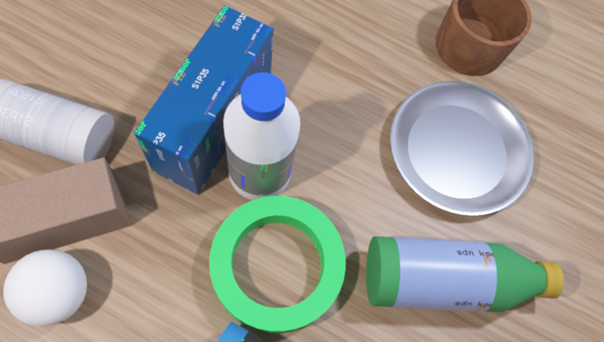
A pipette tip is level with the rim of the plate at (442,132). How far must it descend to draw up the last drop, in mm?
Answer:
Approximately 13 mm
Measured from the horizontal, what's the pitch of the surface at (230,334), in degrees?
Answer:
Approximately 38°
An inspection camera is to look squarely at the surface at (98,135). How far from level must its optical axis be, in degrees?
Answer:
Approximately 0°
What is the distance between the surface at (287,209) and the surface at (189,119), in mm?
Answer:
Approximately 111 mm
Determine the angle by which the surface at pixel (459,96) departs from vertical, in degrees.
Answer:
Approximately 60°
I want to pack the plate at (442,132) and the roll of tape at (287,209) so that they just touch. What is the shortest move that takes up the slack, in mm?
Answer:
Approximately 81 mm
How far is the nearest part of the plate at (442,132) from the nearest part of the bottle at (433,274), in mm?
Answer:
Approximately 29 mm
